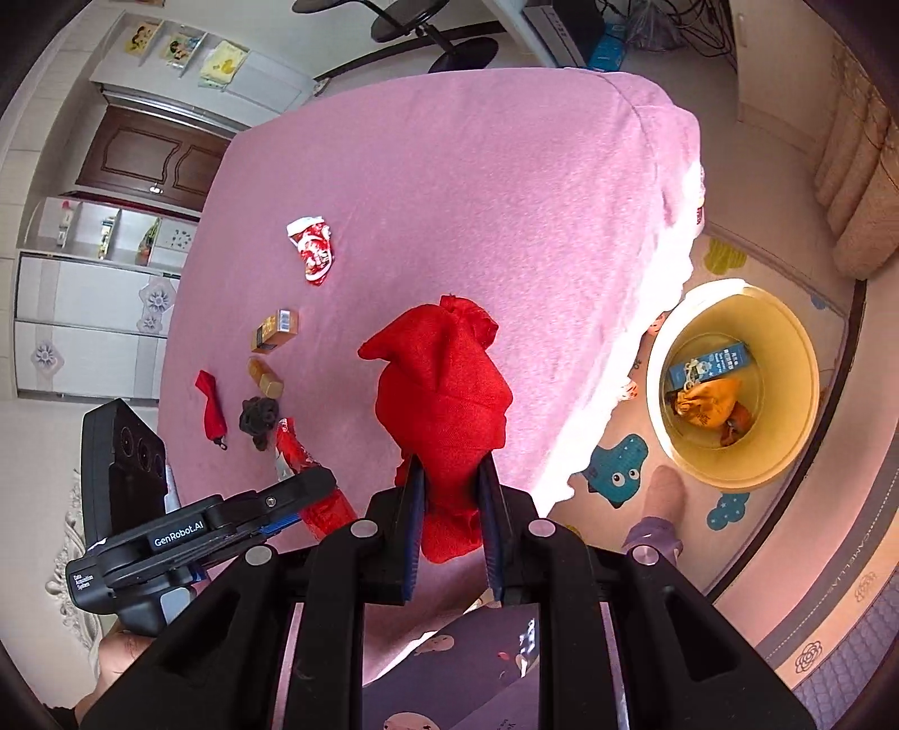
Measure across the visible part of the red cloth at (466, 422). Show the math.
Actual size ≈ 3.9 cm
Endpoints: (396, 443), (506, 411)
Apparent size = √((506 - 396)² + (443 - 411)²) = 115 px
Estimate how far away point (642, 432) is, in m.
0.644
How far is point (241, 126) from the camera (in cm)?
203.1
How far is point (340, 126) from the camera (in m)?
0.496
